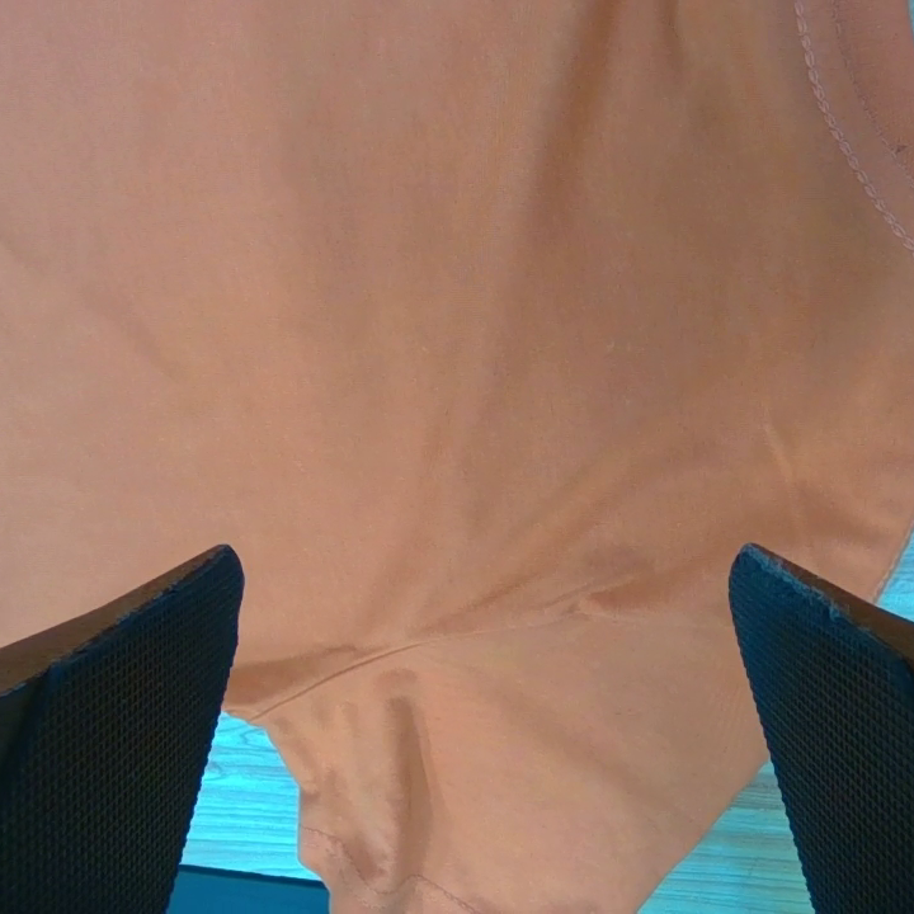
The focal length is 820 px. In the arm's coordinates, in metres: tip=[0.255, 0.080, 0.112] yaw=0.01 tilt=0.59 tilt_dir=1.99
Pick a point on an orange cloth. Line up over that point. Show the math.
Orange cloth: pixel (472, 302)
Spot straight below the gripper: (584, 399)
Offset right in the picture ≈ -0.033 m
Offset up in the picture ≈ 0.027 m
Picture right, in the arm's axes = (cos(yaw), sin(yaw)) = (cos(0.01), sin(0.01)) = (1.000, 0.010)
Picture up, in the arm's axes = (-sin(yaw), cos(yaw)) = (-0.010, 1.000)
Move = offset right × picture right + offset up × picture up = -0.033 × (1.000, 0.010) + 0.027 × (-0.010, 1.000) = (-0.033, 0.027) m
Target = tip + move = (0.255, 0.080) + (-0.033, 0.027) = (0.222, 0.107) m
Distance to move = √((-0.033)² + 0.027²) = 0.043 m
Already lined up (within 0.02 m)? 0.043 ≥ 0.02, so no
